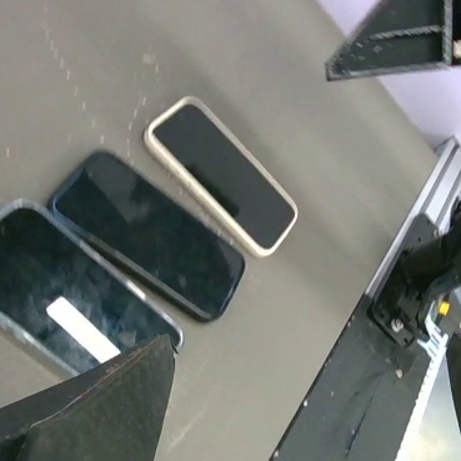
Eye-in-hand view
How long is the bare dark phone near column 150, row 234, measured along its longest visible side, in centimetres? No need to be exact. Maybe 15 centimetres.
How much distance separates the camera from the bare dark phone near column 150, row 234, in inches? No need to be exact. It's roughly 15 inches from the lens.
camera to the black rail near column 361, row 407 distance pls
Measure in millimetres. 468 millimetres from the camera.
